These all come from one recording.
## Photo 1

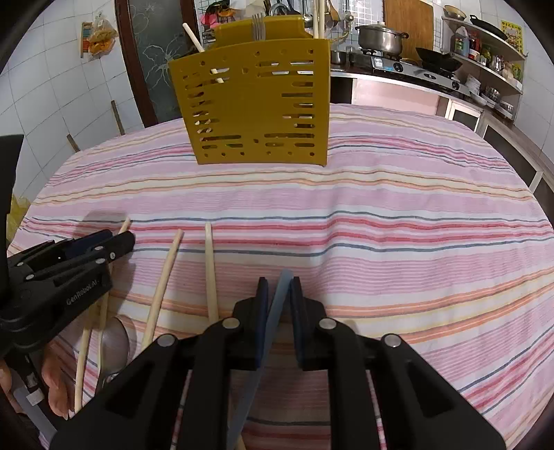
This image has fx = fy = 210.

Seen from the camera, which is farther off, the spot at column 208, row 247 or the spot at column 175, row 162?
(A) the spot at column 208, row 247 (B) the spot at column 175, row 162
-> (B)
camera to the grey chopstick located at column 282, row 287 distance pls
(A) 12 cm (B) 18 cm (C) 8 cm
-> (A)
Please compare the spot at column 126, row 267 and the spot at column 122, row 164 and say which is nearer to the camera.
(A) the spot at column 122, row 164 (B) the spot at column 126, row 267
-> (B)
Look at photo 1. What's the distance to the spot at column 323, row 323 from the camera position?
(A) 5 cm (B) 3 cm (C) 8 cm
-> (C)
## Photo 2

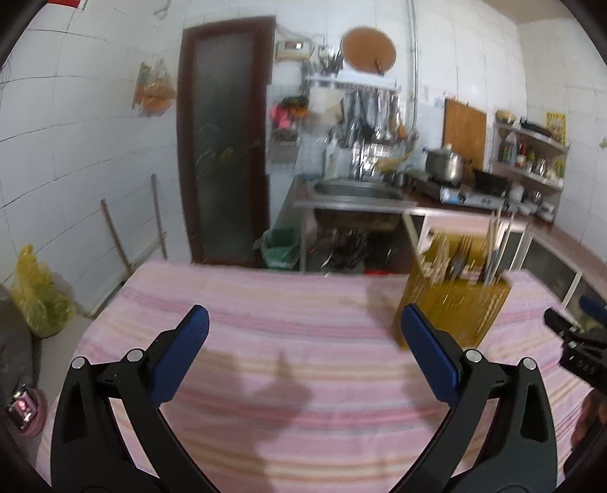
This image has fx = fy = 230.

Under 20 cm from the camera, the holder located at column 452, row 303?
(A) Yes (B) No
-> (B)
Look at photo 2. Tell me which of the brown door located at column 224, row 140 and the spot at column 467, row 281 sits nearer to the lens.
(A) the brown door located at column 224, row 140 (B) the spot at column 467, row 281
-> (B)
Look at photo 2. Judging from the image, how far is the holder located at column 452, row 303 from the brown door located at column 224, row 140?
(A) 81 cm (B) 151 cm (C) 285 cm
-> (B)
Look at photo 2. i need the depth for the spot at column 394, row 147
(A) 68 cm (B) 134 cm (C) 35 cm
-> (B)
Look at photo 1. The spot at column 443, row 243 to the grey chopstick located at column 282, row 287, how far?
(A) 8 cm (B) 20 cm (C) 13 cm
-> (C)
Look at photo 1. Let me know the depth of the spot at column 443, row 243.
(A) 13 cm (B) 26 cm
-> (A)
